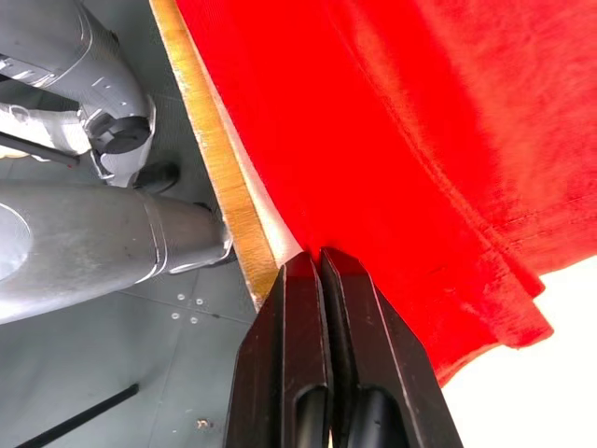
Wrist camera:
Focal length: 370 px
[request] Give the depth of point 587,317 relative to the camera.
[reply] It's 10.7 centimetres away.
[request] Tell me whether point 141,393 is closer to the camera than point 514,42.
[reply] Nope.
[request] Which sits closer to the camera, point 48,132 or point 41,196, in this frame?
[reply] Point 41,196, it seems.
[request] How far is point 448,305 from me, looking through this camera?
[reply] 10.2 centimetres from the camera.
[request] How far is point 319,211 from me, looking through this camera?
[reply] Around 10.5 centimetres.
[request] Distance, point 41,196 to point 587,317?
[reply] Around 28.6 centimetres.
